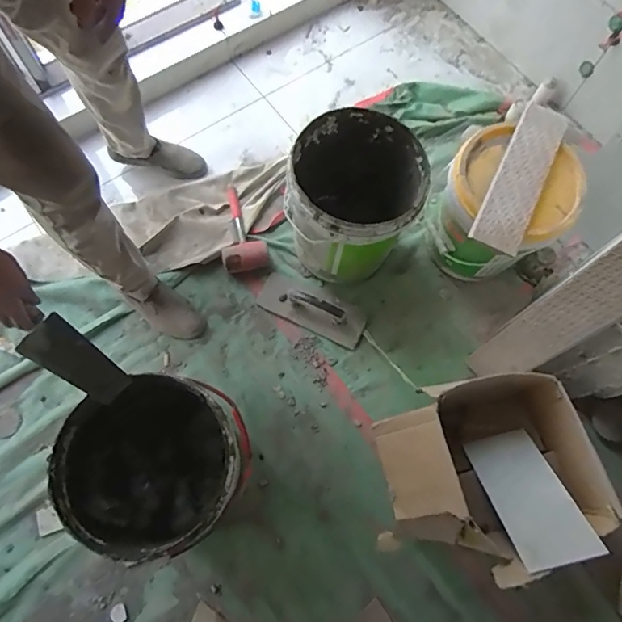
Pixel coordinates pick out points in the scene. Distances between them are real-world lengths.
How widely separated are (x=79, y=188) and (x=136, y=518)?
1.955ft

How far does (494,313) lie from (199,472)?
2.873ft

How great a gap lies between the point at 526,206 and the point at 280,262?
25.42 inches

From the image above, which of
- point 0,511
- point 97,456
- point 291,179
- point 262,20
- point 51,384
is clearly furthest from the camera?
point 262,20

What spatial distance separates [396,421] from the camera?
1059mm

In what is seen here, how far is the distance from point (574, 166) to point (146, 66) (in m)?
1.313

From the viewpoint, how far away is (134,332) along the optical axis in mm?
1306

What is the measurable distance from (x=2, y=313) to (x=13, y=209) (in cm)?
86.6

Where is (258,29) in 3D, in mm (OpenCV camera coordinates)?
(-179, -950, 1607)

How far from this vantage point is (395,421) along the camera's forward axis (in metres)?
1.058

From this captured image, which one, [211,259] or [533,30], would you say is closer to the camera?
[211,259]

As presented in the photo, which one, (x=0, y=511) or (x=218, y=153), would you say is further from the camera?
(x=218, y=153)

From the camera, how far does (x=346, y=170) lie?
1321 millimetres

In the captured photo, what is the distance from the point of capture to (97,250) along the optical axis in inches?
41.16

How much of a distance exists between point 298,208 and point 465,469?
0.729m

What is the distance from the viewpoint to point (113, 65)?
0.956m

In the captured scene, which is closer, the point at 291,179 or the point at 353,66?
the point at 291,179

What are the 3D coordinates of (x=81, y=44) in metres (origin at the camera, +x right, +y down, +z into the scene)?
(-0.411, -0.478, 0.854)

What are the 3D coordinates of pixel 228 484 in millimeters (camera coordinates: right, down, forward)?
(-143, 299, 820)

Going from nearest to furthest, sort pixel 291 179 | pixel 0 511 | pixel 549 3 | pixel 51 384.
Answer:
pixel 291 179
pixel 0 511
pixel 51 384
pixel 549 3

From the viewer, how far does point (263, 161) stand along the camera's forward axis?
4.885 ft

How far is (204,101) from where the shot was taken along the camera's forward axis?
1.589 metres

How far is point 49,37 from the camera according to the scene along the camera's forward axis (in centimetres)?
84.2
